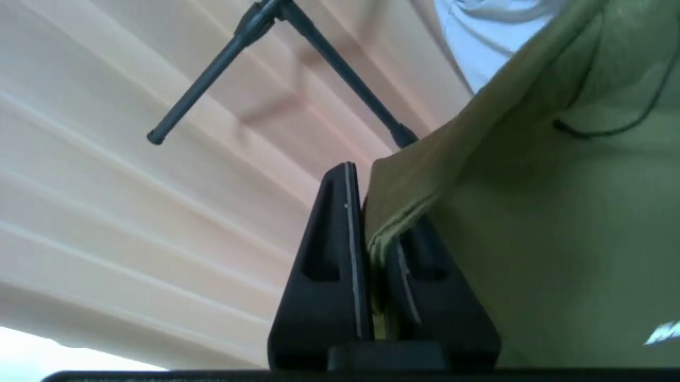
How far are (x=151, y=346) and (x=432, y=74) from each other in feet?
4.041

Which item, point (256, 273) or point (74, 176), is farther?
point (256, 273)

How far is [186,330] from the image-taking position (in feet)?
3.843

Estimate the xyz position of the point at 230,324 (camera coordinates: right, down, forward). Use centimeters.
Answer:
(-36.1, 46.5, 119.6)

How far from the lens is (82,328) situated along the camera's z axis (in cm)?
106.0

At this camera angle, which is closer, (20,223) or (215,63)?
(215,63)

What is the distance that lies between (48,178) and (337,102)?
24.93 inches

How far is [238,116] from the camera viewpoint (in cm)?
70.0

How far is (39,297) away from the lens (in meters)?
0.947

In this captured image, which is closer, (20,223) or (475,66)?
(475,66)

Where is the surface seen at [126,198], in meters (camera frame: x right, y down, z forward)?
(-0.478, 0.023, 0.801)

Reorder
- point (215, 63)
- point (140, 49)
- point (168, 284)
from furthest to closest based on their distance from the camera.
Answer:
point (168, 284), point (140, 49), point (215, 63)

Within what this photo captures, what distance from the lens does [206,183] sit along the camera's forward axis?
0.808 metres

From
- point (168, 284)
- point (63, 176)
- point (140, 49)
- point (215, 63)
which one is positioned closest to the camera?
point (215, 63)

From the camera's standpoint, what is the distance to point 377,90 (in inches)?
29.51

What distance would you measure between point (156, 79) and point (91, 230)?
0.436 meters

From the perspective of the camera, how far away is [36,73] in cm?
62.1

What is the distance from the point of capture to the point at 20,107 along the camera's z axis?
25.48 inches

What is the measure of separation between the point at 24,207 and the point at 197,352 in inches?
30.40

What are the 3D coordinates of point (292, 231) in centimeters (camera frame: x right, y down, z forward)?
(-11.8, 11.8, 97.2)

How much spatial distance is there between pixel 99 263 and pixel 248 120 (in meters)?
0.587

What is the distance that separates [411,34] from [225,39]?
34.5 cm

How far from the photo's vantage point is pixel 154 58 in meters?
0.630
